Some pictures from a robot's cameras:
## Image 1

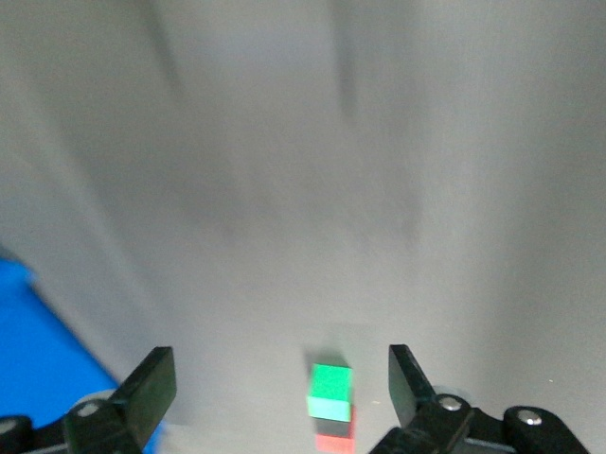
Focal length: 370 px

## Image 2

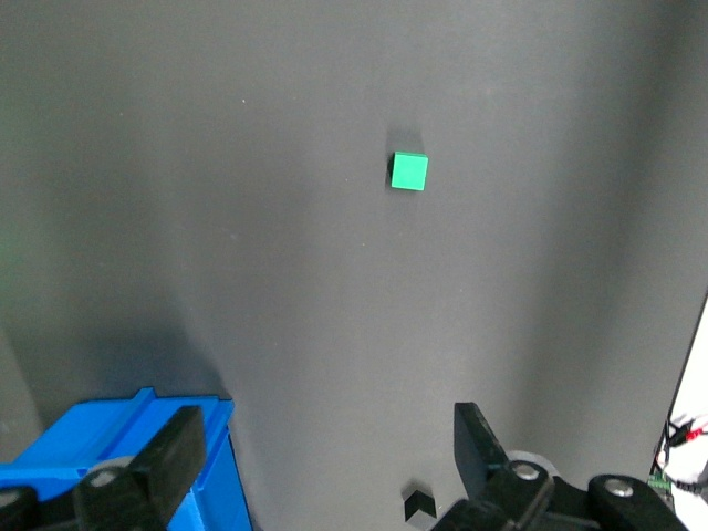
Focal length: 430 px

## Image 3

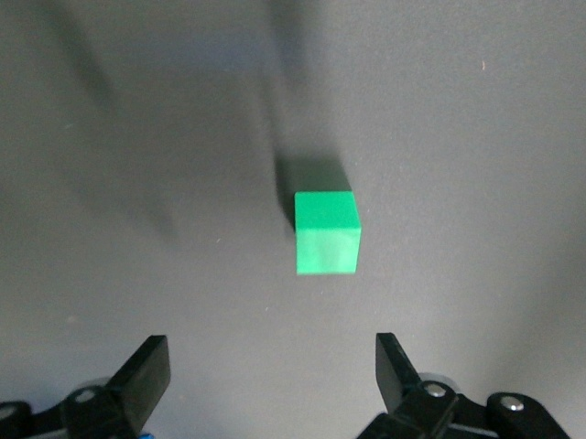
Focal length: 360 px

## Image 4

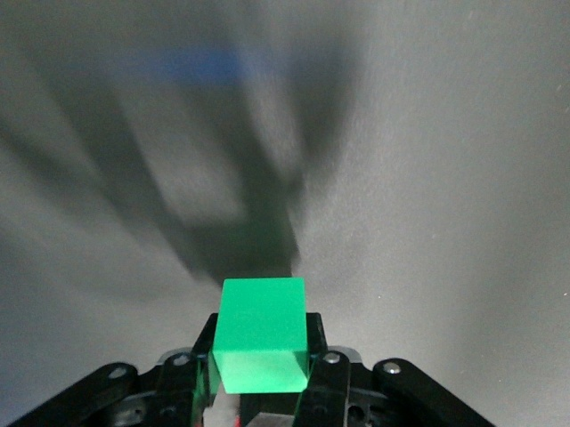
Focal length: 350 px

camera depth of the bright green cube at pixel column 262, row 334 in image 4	13.3 cm
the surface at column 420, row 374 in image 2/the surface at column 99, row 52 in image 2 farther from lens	the surface at column 420, row 374 in image 2
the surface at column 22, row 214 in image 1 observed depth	29.6 cm
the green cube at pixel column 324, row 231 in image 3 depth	19.1 cm
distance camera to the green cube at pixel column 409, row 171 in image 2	46.0 cm
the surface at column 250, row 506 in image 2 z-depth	70.1 cm
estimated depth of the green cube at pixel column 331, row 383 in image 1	33.6 cm
